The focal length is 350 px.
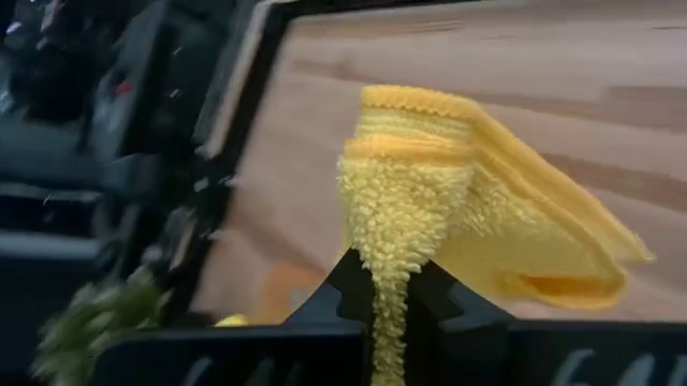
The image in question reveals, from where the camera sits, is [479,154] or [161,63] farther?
[161,63]

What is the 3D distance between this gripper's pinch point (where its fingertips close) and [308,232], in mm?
354

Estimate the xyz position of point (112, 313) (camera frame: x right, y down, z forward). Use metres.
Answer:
(-0.322, 0.163, 0.470)

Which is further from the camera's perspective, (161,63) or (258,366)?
(161,63)

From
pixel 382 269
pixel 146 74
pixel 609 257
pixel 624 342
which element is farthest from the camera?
pixel 146 74

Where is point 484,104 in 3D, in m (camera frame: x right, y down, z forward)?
(0.122, -0.080, 0.308)

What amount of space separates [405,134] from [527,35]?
0.267 meters

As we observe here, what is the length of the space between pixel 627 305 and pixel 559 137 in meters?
0.120

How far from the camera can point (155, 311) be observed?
1.676 ft

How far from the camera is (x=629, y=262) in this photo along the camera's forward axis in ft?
0.696

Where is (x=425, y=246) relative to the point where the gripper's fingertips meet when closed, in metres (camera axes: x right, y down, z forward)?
(0.009, -0.005, -0.021)

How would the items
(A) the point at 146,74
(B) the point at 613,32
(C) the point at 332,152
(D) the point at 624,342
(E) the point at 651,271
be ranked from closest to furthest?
1. (D) the point at 624,342
2. (E) the point at 651,271
3. (B) the point at 613,32
4. (C) the point at 332,152
5. (A) the point at 146,74

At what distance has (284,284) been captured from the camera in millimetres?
470

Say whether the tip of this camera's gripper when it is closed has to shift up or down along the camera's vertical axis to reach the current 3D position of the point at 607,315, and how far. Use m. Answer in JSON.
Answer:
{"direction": "down", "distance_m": 0.057}

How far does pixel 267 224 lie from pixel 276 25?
36.5cm

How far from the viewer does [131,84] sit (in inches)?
35.50

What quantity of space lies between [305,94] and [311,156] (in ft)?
0.368

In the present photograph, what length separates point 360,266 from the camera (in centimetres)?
8.4

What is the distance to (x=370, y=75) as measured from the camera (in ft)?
1.422

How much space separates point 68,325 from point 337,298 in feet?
1.822

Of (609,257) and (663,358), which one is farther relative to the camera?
(609,257)

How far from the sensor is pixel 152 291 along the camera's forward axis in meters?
0.521

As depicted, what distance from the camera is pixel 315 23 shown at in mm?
568

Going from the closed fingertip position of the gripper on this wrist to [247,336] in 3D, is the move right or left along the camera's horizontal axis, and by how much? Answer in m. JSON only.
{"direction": "left", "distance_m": 0.021}

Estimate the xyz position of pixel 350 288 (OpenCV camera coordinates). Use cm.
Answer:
(0.1, 1.9, 7.2)

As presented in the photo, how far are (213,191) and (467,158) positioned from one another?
619 millimetres

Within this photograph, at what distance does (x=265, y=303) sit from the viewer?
49.4cm
